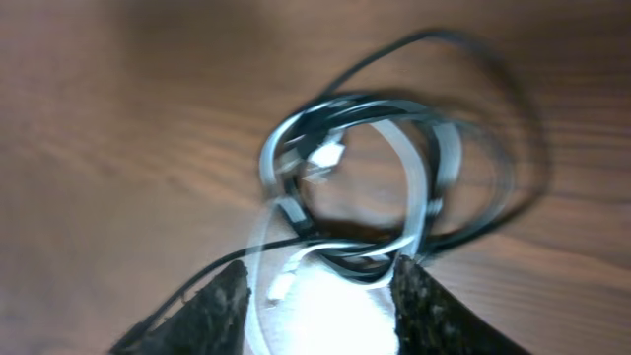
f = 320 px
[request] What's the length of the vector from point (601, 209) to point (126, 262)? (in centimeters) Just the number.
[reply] 35.9
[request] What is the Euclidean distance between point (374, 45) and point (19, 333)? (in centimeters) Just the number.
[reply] 48.7
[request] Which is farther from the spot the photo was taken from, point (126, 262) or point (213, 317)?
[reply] point (126, 262)
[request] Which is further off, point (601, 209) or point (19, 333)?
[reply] point (19, 333)
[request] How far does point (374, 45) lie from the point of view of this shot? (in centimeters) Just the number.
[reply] 20.7
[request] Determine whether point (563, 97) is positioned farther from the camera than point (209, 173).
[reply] no
